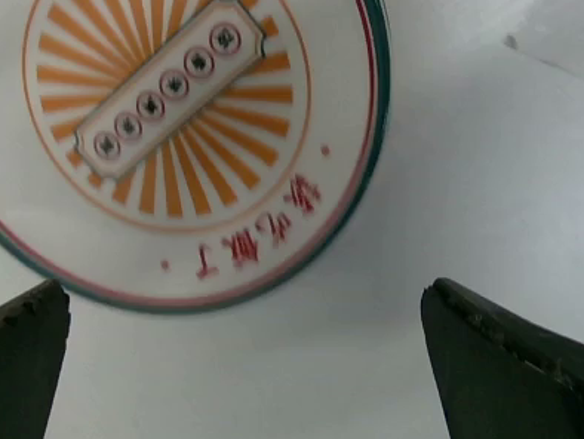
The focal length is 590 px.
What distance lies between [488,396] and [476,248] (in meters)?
0.118

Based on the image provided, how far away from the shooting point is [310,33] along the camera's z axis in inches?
7.77

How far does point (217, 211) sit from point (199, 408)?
4.25 inches

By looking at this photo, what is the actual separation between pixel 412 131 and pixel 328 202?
0.039 meters

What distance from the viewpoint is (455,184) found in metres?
0.215

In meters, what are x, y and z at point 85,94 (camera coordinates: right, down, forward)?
(-0.079, -0.048, 0.216)

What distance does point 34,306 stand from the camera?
122 millimetres

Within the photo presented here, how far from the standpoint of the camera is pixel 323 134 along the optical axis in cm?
20.7

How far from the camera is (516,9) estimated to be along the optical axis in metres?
0.189

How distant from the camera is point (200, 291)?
0.763 feet

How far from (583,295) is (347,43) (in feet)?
0.420

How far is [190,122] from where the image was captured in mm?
214

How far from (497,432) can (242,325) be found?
0.520ft

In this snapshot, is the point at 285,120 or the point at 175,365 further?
the point at 175,365

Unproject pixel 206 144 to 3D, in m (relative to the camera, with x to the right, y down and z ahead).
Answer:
(-0.032, -0.028, 0.216)

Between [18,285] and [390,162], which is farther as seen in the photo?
[18,285]

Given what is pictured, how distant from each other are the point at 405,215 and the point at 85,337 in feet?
0.525

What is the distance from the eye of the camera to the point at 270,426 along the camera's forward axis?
275 mm

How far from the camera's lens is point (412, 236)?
226 millimetres

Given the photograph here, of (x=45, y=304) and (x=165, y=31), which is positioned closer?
(x=45, y=304)

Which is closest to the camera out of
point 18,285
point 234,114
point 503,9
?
point 503,9

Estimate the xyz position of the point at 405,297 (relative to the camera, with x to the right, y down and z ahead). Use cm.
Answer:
(4.5, 3.1, 23.7)

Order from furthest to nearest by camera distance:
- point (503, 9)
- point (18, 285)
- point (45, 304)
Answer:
1. point (18, 285)
2. point (503, 9)
3. point (45, 304)
